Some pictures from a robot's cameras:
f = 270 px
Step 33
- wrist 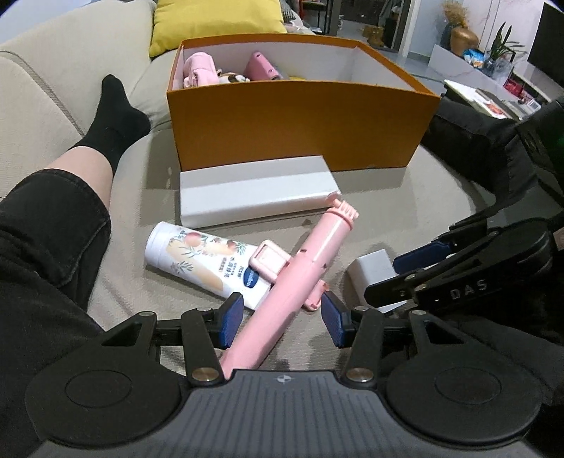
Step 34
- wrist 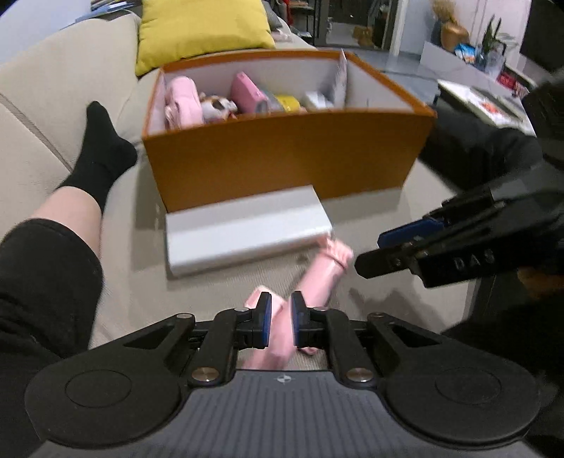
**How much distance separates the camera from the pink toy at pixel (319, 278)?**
20.4 cm

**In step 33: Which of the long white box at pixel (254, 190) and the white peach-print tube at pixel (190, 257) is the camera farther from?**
The long white box

